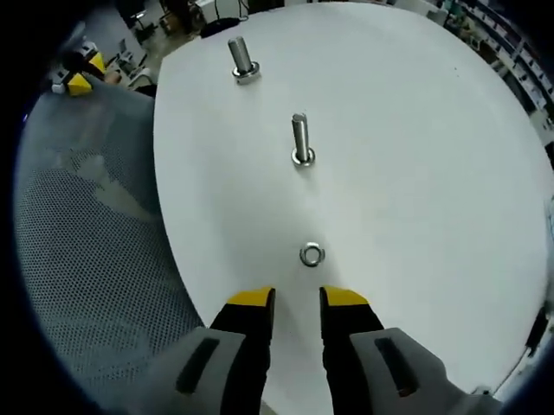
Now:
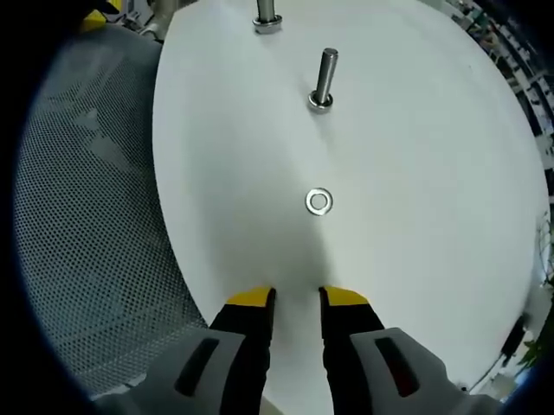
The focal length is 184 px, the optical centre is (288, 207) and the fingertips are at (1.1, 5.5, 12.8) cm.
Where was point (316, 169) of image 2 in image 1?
[307, 221]
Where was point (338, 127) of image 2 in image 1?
[323, 178]
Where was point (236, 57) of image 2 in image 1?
[222, 114]
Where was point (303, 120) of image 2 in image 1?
[288, 178]
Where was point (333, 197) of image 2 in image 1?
[325, 247]
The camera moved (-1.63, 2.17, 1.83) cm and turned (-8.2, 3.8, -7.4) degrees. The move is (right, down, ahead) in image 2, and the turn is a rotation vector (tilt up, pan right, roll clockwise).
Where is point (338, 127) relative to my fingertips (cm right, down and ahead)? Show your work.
Same point in image 1: (323, 178)
Lens distortion: too large to triangulate
Depth by eye ≈ 13.7 cm
Right of the camera ≈ 4.1 cm
Down from the camera ≈ -6.6 cm
From the fingertips = (right, down, depth) - fingertips = (4.1, -6.6, 13.7) - (1.1, 5.5, 12.8) = (3.0, -12.1, 0.9) cm
Would closing now pinch that exact spot? no
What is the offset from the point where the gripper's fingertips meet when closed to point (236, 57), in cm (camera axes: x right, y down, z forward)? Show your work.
Same point in image 1: (222, 114)
Lens distortion: too large to triangulate
Depth by eye ≈ 14.7 cm
Right of the camera ≈ -5.8 cm
Down from the camera ≈ -16.8 cm
From the fingertips = (right, down, depth) - fingertips = (-5.8, -16.8, 14.7) - (1.1, 5.5, 12.8) = (-6.9, -22.3, 1.9) cm
Would closing now pinch that exact spot? no
